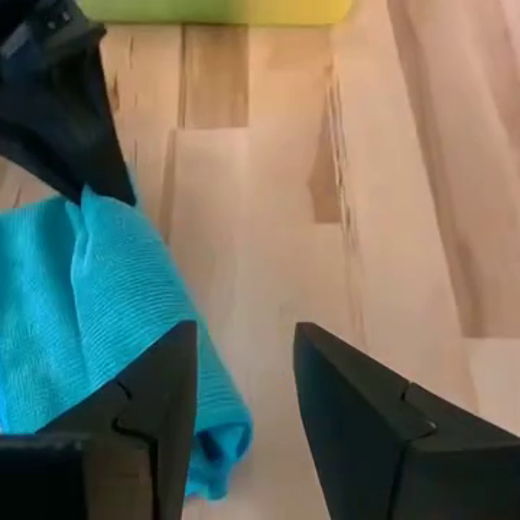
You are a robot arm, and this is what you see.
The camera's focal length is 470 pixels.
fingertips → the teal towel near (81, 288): 105 mm.
